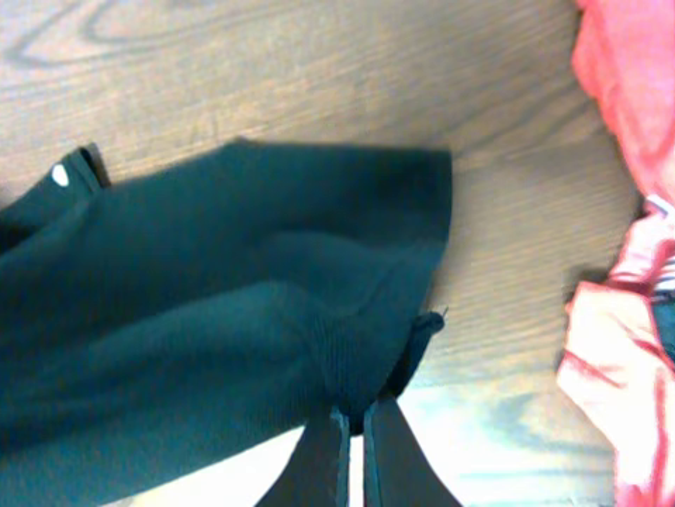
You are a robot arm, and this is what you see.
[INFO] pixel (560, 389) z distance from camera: 33 cm
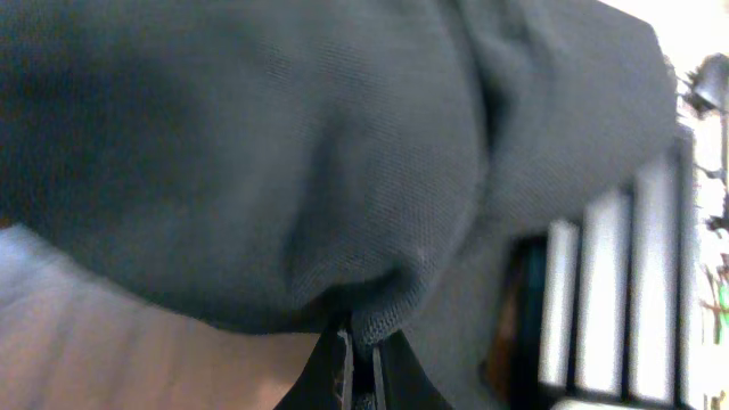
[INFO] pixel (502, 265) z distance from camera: 15 cm
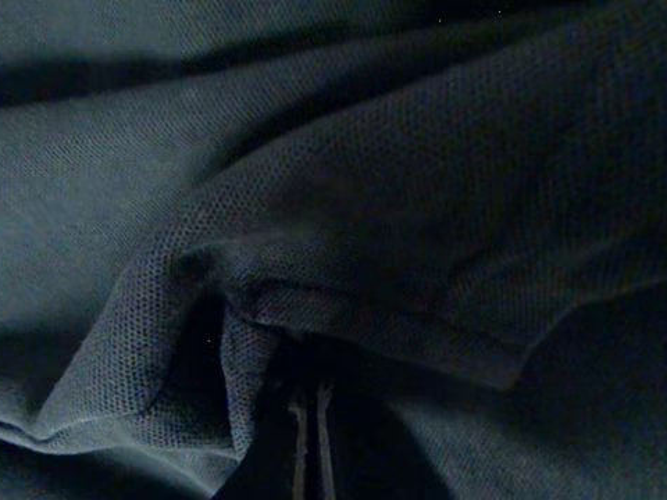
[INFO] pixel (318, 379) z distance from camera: 9 cm
